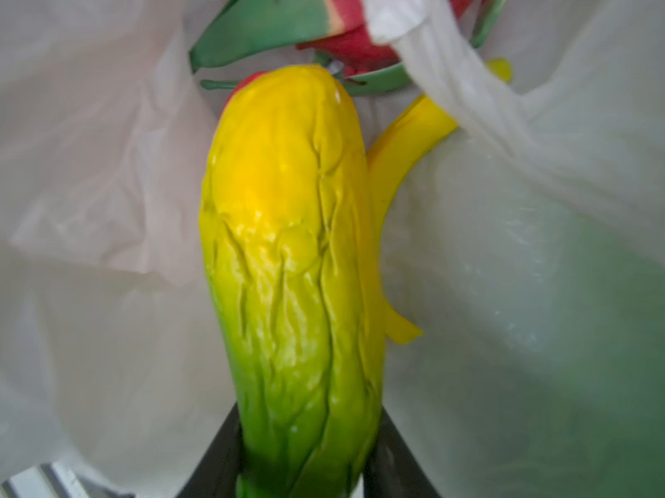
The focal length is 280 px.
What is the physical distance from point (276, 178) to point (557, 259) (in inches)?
6.28

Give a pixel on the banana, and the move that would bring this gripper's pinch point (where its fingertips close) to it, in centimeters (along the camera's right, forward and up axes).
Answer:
[401,146], offset (4.3, 4.7, 9.7)

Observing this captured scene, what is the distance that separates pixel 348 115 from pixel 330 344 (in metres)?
0.054

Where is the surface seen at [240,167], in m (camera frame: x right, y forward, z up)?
(-0.022, 0.063, 0.018)

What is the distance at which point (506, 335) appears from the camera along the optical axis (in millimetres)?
158

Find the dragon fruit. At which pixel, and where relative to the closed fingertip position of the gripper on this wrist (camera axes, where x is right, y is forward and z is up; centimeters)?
[345, 38], offset (1.5, 2.4, 13.3)

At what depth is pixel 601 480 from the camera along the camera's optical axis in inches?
5.99

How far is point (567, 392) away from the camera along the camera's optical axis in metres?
0.155

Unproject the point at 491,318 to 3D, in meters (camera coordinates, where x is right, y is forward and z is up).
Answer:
(0.084, 0.159, -0.035)

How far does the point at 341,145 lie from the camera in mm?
68

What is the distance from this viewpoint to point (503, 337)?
158 mm

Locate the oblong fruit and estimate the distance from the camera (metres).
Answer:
[293,258], 0.061 metres

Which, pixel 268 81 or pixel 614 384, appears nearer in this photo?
pixel 268 81

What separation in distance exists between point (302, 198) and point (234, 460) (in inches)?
2.34

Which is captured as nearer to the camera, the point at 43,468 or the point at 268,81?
the point at 268,81

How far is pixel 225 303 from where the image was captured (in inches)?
2.53

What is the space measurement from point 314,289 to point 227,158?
3.6cm

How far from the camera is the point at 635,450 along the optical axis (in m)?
0.151

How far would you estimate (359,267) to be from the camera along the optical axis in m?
0.067
